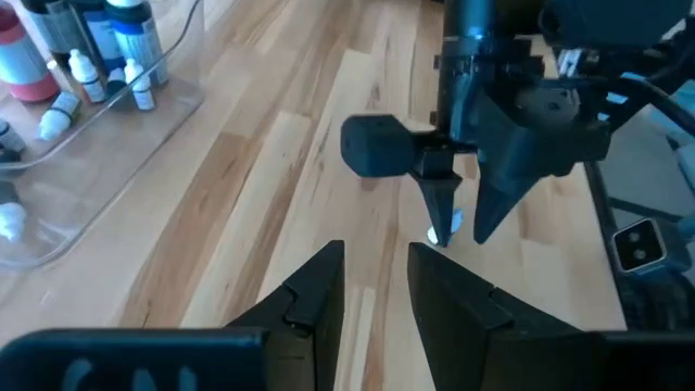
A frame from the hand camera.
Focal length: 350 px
From the current fingertip position, the larger red bottle at (x=25, y=74) is reached by moving 0.285 meters to the left, 0.054 meters up and 0.215 meters forward.
